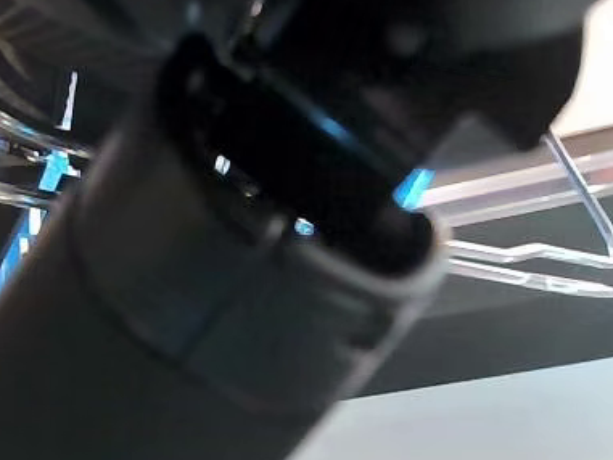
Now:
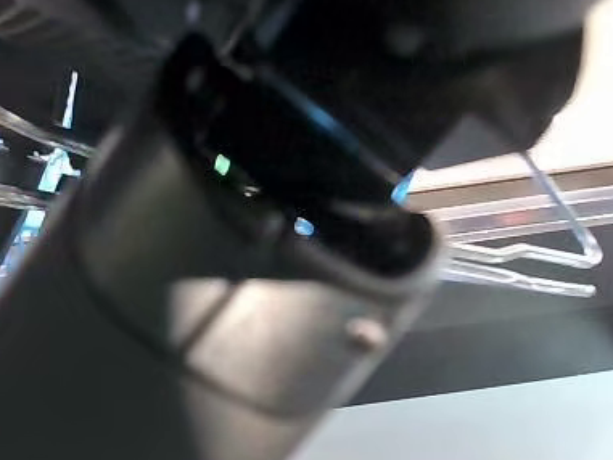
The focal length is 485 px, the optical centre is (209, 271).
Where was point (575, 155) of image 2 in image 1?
out of view
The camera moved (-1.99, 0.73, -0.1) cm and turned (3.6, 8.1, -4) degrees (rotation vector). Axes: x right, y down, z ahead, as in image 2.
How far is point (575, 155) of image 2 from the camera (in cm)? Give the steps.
Same point in image 1: out of view, so can't triangulate
Depth ≈ 65.0 cm
